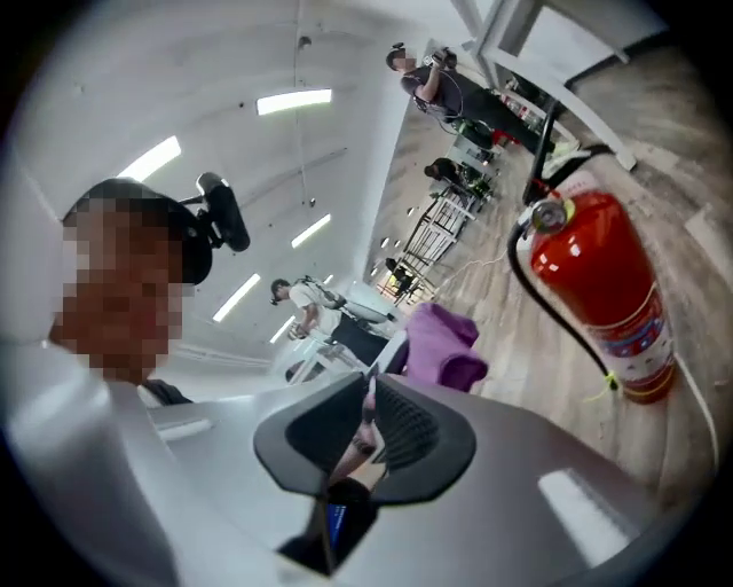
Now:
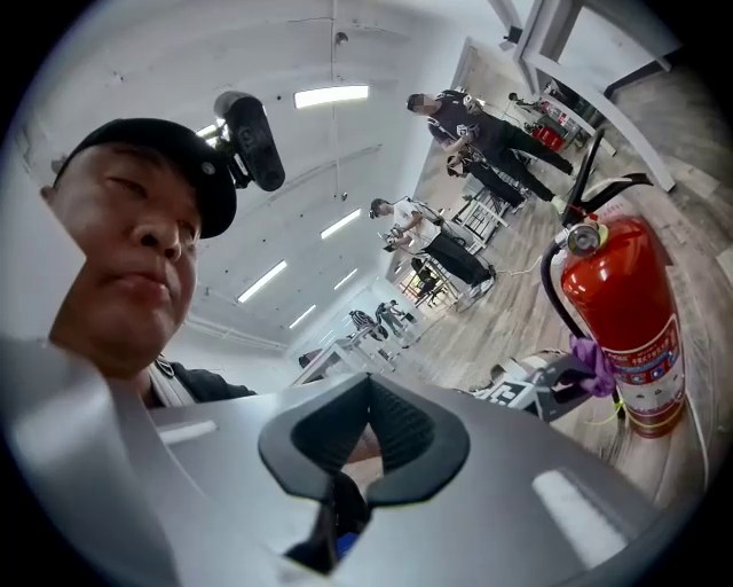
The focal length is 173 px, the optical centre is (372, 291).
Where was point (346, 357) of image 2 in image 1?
[330, 365]
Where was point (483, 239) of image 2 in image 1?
[453, 233]
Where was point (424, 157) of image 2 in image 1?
[389, 159]
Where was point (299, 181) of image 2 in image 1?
[266, 190]
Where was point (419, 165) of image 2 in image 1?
[385, 167]
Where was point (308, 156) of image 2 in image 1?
[273, 163]
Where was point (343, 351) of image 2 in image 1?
[326, 359]
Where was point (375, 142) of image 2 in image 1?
[340, 146]
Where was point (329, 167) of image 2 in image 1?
[295, 174]
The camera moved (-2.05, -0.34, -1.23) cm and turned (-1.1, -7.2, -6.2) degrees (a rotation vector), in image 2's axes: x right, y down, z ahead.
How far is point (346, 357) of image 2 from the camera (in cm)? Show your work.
Match in image 1: (330, 365)
Lens distortion: small
Without the rotation = (330, 365) rotated by (1.1, 7.2, 6.2) degrees = (345, 356)
Disparity in x = 345 - 346 = -1 px, too small to triangulate
Depth ~ 140.6 cm
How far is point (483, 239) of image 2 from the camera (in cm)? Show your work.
Match in image 1: (453, 233)
Lens distortion: too large to triangulate
Depth ~ 334.0 cm
